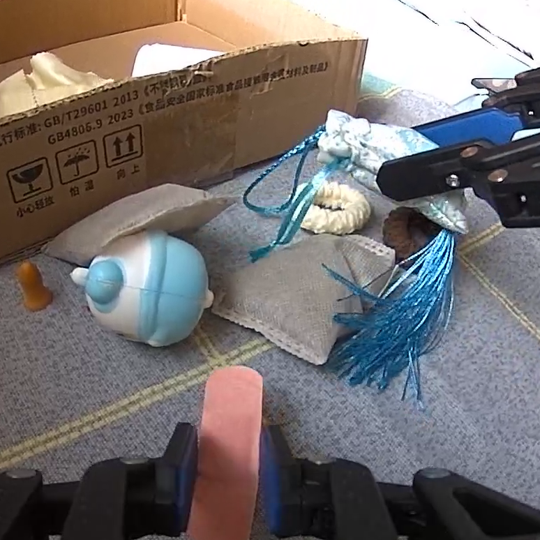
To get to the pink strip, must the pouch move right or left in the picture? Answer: left
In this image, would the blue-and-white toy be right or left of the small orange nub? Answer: right
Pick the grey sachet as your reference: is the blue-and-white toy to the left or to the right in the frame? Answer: left
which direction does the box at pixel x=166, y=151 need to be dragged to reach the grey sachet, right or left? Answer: right
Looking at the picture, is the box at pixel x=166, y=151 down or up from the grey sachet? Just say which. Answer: up
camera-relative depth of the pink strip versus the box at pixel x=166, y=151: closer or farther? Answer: closer
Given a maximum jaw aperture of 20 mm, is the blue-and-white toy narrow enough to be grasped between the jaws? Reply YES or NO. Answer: NO
